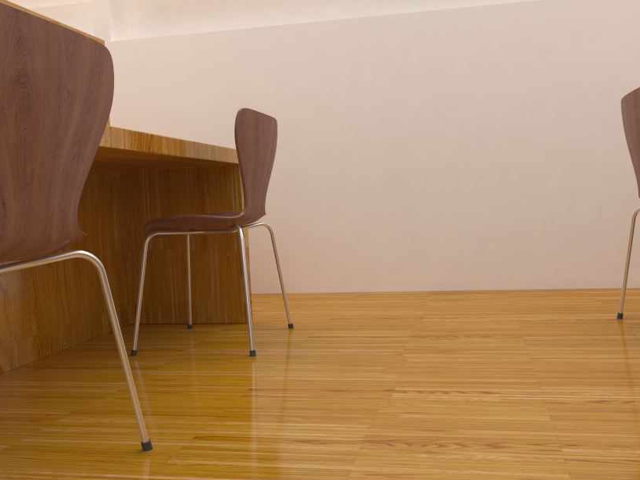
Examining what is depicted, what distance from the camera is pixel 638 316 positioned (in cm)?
224

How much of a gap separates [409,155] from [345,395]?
67.9 inches

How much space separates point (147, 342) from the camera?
2.19 meters

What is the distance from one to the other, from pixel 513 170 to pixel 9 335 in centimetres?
204

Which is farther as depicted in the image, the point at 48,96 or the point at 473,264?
the point at 473,264

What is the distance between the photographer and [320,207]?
10.3ft

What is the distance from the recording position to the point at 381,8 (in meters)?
3.23

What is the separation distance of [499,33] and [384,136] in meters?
0.64

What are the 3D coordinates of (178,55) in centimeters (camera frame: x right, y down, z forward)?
(-65, -85, 323)

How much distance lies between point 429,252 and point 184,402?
1753 millimetres

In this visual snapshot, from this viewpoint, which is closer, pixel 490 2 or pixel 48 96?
pixel 48 96

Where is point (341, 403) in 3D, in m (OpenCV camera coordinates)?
(0.04, 0.34, 1.43)

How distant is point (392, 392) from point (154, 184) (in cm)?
134

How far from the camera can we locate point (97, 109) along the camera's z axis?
3.64 ft

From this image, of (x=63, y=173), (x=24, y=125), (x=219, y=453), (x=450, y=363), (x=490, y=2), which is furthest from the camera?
(x=490, y=2)

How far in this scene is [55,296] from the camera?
2.09 meters

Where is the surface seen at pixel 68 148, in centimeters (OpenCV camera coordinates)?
(-37, -14, 103)

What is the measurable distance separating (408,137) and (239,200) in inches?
37.7

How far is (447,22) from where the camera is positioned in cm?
296

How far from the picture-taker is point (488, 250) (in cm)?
298

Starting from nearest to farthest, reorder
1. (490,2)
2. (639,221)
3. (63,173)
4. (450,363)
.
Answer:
1. (63,173)
2. (450,363)
3. (639,221)
4. (490,2)

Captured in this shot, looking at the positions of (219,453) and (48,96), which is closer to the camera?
(48,96)

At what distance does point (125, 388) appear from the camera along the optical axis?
1632 mm
